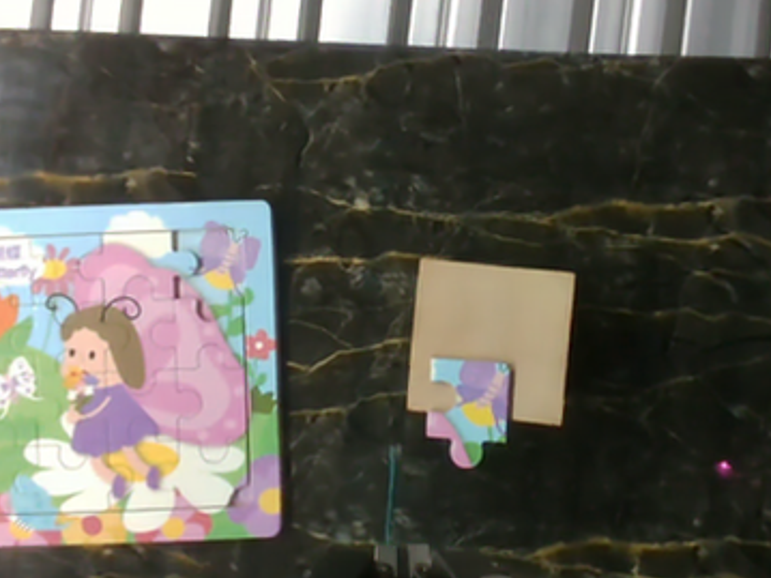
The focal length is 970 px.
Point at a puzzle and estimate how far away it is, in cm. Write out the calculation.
Pixel: (110, 430)
Opposite edges: (104, 206), (115, 541)
Size in the image = sqrt((115 - 104)**2 + (541 - 206)**2) = 335 px
Physical size ~ 14.5 cm
Depth = focal length * physical size / size in the image = 970 * 14.5 / 335 = 42.0 cm
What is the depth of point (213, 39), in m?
0.426
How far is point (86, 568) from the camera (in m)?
0.422
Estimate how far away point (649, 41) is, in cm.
41.9
